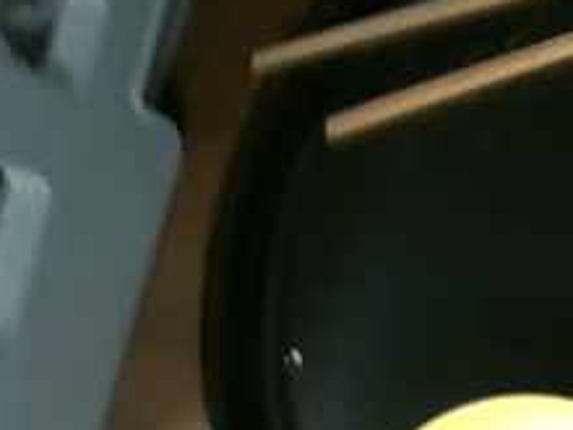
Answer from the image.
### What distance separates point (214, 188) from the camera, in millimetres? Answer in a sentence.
Along the camera's viewing axis, point (214, 188) is 369 mm out.

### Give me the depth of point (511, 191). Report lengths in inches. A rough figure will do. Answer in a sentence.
Point (511, 191) lies at roughly 12 in from the camera.

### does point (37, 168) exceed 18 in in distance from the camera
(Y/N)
N

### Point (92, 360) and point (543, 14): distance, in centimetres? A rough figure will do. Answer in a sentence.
Going straight from point (92, 360) to point (543, 14) covers 22 cm.

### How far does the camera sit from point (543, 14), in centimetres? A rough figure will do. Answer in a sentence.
The distance from the camera to point (543, 14) is 31 cm.

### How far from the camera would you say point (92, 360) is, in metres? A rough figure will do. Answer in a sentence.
The camera sees point (92, 360) at a depth of 0.36 m.

